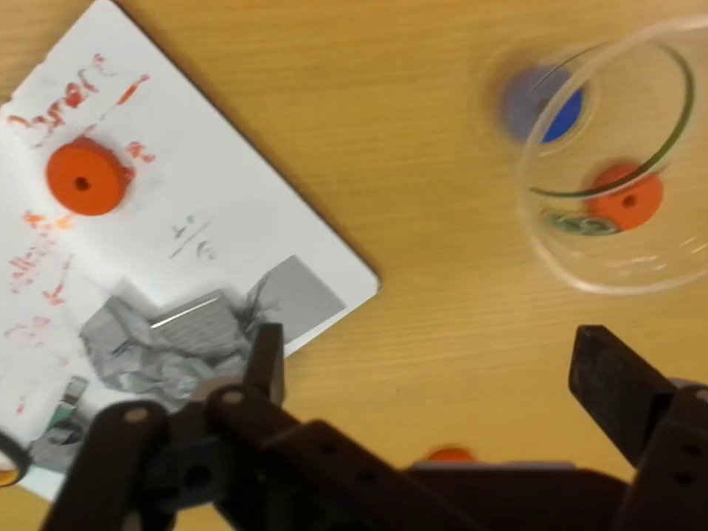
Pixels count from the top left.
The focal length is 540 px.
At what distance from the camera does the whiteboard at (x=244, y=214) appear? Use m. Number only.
0.287
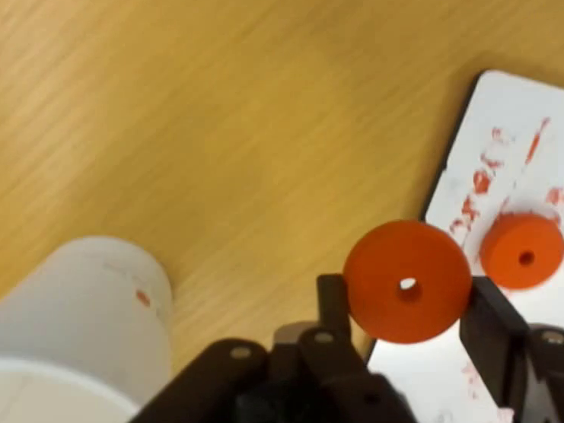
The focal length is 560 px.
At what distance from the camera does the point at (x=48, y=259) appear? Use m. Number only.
0.238
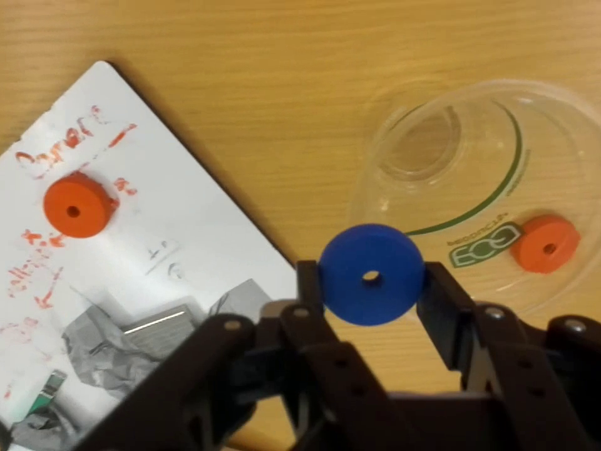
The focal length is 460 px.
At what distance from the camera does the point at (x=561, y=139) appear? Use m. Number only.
0.261
